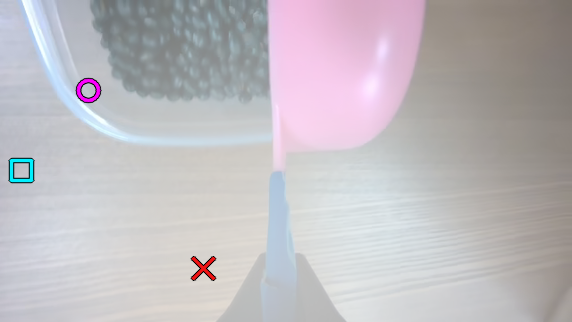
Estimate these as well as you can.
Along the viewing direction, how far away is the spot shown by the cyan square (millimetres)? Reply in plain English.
Roughly 211 mm.
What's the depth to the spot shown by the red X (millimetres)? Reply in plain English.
Maybe 282 mm.
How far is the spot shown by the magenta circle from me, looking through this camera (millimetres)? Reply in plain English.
That's 138 mm.
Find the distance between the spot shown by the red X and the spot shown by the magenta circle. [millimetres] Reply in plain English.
About 201 mm.
